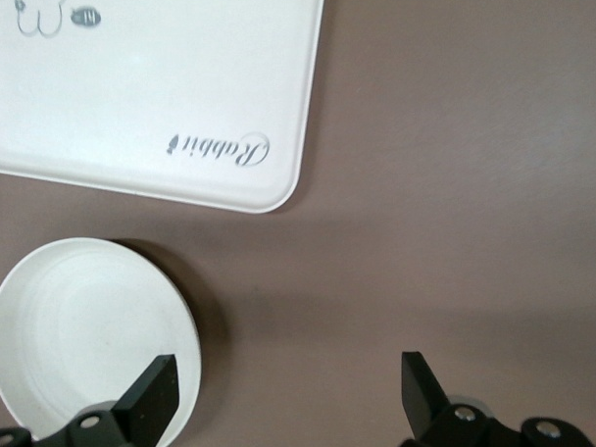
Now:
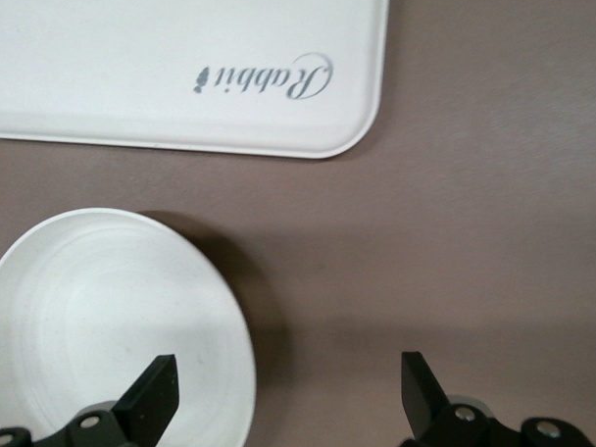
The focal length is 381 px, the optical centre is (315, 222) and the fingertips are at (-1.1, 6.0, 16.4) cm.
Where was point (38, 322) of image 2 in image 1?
[36, 318]
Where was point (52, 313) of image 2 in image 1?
[48, 312]
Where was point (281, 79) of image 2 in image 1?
[232, 150]
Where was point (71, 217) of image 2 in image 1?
[64, 243]
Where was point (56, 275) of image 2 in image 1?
[53, 283]
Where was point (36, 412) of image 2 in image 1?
[32, 388]
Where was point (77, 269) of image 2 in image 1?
[69, 279]
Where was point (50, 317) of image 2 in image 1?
[46, 314]
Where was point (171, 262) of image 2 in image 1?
[142, 279]
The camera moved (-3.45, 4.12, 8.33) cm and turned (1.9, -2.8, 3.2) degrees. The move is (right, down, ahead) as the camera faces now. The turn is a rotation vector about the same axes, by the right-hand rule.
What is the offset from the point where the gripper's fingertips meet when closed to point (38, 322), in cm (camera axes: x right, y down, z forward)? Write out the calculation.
Same point in image 1: (36, 318)
Lens distortion: small
Without the rotation = (36, 318) rotated by (-1.9, 2.8, -3.2) degrees = (67, 343)
Parallax in x = 67 − 38 = 29 px
Pixels from centre = 67 − 315 = -248 px
Depth = (focal length × move right − pixels from centre × move ahead) ÷ parallax = (381 × (-3.45) − (-248) × 8.33) ÷ 29 = (-1314.45 − (-2065.84)) ÷ 29 = 751.39 ÷ 29 = 25.9 cm
Right of the camera ≈ -19.1 cm
Down from the camera ≈ 6.9 cm
Offset = (right, down, depth) − fingertips = (-19.1, 6.9, 25.9) − (-1.1, 6.0, 16.4) = (-18.0, 0.9, 9.5) cm
Would the fingertips close on that exact spot? no
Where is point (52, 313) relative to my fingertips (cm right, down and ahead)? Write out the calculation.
Same point in image 1: (48, 312)
Lens distortion: small
Without the rotation = (48, 312) rotated by (-1.9, 2.8, -3.2) degrees = (78, 336)
Parallax in x = 78 − 52 = 26 px
Pixels from centre = 78 − 315 = -237 px
Depth = (focal length × move right − pixels from centre × move ahead) ÷ parallax = (381 × (-3.45) − (-237) × 8.33) ÷ 26 = (-1314.45 − (-1974.21)) ÷ 26 = 659.76 ÷ 26 = 25.4 cm
Right of the camera ≈ -17.8 cm
Down from the camera ≈ 6.2 cm
Offset = (right, down, depth) − fingertips = (-17.8, 6.2, 25.4) − (-1.1, 6.0, 16.4) = (-16.7, 0.2, 9.0) cm
Would the fingertips close on that exact spot? no
